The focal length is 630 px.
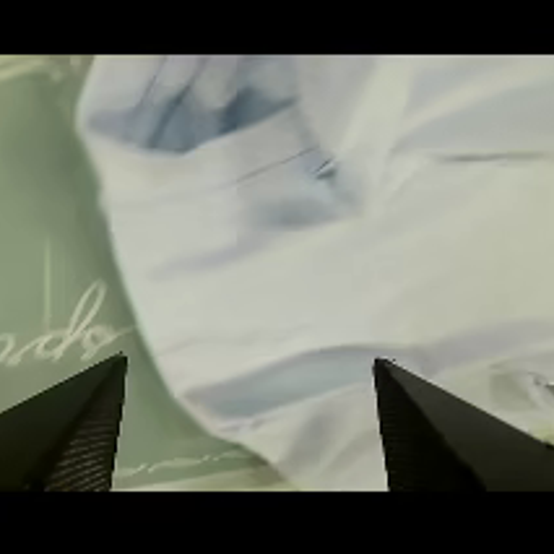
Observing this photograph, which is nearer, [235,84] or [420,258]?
[235,84]

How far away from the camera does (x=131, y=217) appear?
0.218m

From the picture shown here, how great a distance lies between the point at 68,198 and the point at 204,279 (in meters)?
0.065

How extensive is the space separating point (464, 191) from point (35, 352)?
7.43 inches

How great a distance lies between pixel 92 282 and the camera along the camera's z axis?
0.762 ft

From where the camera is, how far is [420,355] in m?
0.337

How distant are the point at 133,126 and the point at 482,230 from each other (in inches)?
6.64

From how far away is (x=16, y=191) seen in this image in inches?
7.77

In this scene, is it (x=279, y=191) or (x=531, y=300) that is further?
(x=531, y=300)

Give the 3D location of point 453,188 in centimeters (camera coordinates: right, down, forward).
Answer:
(7.4, -3.7, 26.3)

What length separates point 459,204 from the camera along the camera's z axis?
0.270 metres

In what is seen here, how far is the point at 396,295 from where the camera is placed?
29.7 centimetres

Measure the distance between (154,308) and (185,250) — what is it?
3.1 cm

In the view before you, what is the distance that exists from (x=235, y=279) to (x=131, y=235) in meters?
0.050

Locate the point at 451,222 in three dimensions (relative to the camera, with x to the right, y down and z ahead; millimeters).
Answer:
(76, -24, 277)

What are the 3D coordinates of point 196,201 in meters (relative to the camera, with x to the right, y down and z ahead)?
(-0.029, -0.027, 0.222)

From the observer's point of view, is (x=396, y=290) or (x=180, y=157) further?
(x=396, y=290)

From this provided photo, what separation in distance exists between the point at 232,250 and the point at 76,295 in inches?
2.42

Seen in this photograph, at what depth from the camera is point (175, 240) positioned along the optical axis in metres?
0.231

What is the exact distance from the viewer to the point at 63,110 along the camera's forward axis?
184 millimetres

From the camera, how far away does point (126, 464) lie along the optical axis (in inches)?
12.68
